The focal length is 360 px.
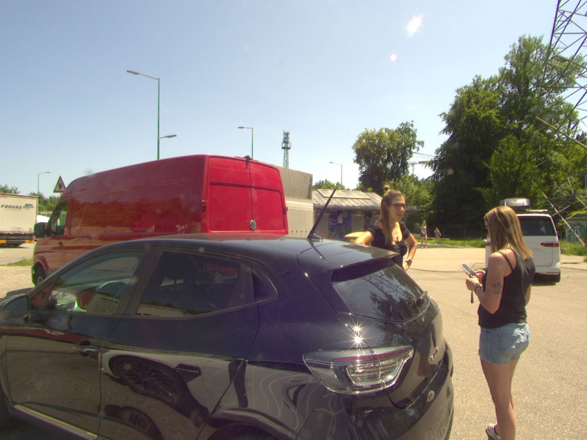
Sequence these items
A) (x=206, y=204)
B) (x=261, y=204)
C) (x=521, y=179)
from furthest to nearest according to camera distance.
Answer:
(x=521, y=179), (x=261, y=204), (x=206, y=204)

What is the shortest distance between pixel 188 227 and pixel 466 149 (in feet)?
170

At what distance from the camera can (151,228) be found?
221 inches

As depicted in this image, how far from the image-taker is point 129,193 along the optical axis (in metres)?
6.14

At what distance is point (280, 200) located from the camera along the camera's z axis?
6136 mm

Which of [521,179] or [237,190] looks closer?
[237,190]

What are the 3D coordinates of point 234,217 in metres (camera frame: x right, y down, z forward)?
(-0.85, -0.02, 5.31)

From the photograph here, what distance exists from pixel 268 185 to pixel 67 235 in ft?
14.7

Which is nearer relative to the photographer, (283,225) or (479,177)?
(283,225)

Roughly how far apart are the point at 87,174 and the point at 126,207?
1.93 meters

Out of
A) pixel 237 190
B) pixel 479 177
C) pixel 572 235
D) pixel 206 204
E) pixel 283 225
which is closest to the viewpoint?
pixel 206 204

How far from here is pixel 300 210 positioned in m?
9.15

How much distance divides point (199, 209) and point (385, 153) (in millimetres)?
63413

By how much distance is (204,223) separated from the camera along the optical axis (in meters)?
4.95

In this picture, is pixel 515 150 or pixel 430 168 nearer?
pixel 515 150

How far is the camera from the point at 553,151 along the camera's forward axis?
47.9 m

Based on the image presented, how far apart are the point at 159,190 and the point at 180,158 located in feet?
1.99

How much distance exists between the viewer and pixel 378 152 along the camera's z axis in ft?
202

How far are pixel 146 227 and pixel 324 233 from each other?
939 inches

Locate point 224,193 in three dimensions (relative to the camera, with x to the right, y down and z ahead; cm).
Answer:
(-97, -36, 523)

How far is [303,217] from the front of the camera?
30.2 ft

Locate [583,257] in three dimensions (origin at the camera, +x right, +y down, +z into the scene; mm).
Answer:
(14415, 1809, 17353)

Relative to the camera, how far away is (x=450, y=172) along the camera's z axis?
48.7m
